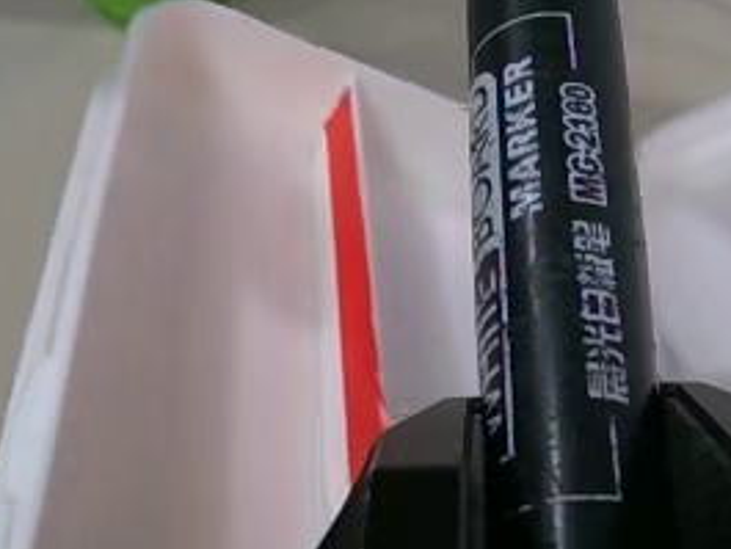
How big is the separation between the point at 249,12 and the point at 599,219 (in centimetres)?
20.6

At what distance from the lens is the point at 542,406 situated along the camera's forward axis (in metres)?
0.090

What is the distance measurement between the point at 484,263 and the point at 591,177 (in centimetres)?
1.3

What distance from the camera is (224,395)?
16.8 centimetres

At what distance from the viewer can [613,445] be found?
8.6 cm

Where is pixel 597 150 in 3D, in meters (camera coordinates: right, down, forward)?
(0.023, -0.012, 0.106)

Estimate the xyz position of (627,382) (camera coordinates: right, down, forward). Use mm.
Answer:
(22, 9, 90)

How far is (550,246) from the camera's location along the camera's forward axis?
0.099 m

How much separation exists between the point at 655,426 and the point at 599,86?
39 mm

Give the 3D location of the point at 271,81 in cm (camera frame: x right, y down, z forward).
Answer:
(-1.7, -3.7, 21.8)

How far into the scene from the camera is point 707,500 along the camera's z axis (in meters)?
0.075

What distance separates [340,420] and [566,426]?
76 millimetres

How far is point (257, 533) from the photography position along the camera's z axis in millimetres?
150

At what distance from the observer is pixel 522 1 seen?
0.119 metres

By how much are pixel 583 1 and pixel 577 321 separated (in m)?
0.042

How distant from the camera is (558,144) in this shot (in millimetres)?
106

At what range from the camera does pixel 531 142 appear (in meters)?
0.107
